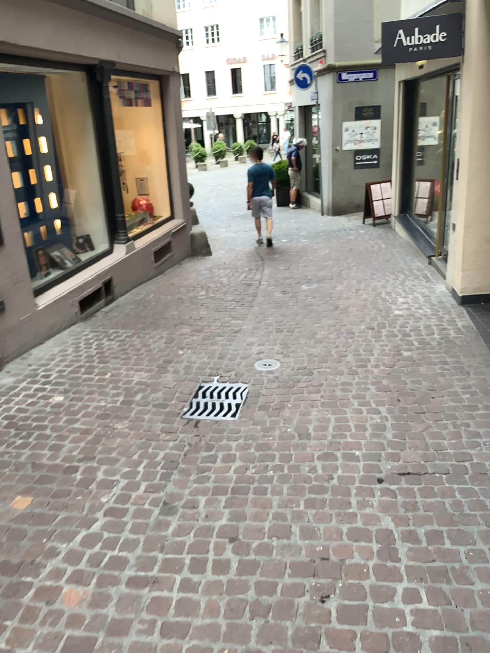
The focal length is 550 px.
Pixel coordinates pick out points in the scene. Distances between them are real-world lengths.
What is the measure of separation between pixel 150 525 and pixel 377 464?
118 centimetres

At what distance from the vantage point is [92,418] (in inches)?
139

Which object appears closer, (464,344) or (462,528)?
(462,528)

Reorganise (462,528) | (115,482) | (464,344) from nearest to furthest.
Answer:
(462,528)
(115,482)
(464,344)

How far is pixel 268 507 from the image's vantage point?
100 inches

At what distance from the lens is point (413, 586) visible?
203 cm

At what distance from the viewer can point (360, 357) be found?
4.28 metres

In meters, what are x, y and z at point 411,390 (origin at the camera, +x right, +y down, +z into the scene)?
(1.11, 0.47, 3.64)

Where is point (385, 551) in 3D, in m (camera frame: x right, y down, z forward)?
(0.57, 0.94, 2.21)

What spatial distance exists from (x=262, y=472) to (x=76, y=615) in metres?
1.13

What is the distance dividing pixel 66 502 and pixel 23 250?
264 centimetres

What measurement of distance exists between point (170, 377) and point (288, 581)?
2257mm

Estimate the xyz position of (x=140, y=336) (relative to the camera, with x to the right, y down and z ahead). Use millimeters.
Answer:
(-944, 159, 4996)

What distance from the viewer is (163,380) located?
4117mm

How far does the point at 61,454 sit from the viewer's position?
3.10m

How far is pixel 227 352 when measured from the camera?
4617mm

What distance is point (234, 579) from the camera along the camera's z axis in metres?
2.14

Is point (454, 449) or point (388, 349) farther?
point (388, 349)

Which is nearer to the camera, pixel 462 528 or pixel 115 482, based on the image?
pixel 462 528

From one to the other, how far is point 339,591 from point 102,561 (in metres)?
0.98

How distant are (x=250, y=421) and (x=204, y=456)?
0.49 metres

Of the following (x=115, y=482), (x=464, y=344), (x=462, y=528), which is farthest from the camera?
(x=464, y=344)

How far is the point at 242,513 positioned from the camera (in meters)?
2.53
